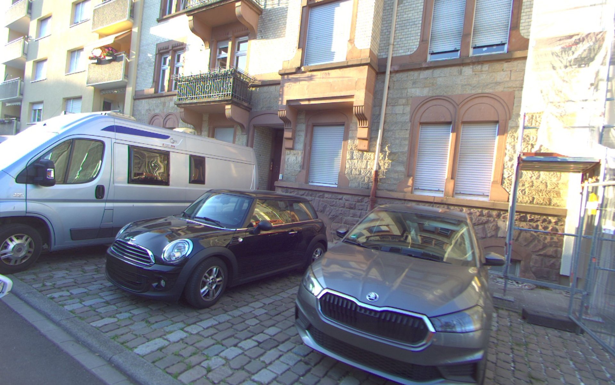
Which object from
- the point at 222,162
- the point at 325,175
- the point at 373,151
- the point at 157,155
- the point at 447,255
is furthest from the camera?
the point at 325,175

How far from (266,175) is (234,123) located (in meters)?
2.22

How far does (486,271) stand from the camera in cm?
319

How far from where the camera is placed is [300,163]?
1007 cm

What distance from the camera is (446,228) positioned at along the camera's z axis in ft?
12.6

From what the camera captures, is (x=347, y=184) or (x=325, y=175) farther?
(x=325, y=175)

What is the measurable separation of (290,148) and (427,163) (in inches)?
167

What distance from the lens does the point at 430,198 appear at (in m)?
7.83

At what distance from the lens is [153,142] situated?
19.4ft

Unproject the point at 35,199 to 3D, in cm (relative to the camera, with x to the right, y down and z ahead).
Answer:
(-387, -2, 447)

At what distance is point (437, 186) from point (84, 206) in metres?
7.54

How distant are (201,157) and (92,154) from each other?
6.46 ft

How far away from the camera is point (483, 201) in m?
7.25

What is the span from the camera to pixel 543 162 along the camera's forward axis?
544 cm

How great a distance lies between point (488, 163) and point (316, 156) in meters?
4.76

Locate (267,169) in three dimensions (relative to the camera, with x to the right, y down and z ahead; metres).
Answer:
(-1.59, -1.15, 12.15)

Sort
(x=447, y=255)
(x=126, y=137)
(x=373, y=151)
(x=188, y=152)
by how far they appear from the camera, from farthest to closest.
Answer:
(x=373, y=151) → (x=188, y=152) → (x=126, y=137) → (x=447, y=255)

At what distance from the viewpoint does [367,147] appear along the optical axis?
348 inches

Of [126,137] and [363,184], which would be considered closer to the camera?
[126,137]

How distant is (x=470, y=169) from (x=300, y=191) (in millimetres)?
4762

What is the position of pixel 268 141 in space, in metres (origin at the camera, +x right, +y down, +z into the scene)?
(-1.52, -2.18, 12.04)

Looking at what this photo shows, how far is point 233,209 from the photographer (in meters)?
5.70
